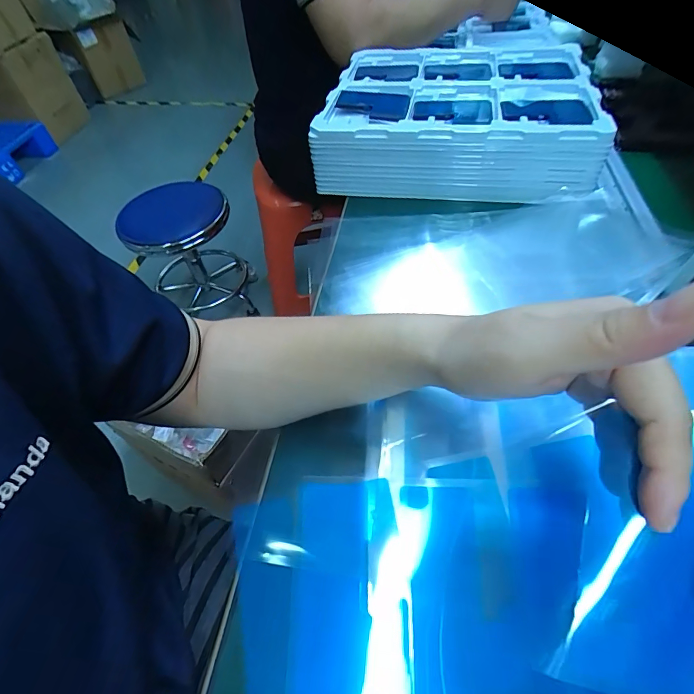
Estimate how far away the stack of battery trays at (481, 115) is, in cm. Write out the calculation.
Edges: (308, 137), (617, 131)
Real size ≈ 41.3 cm
Apparent size = sqrt((617 - 308)^2 + (137 - 131)^2) = 309 px
Focal length ≈ 390 px
Distance from the camera = focal length * real size / apparent size = 390 * 41.3 / 309 = 52.1 cm
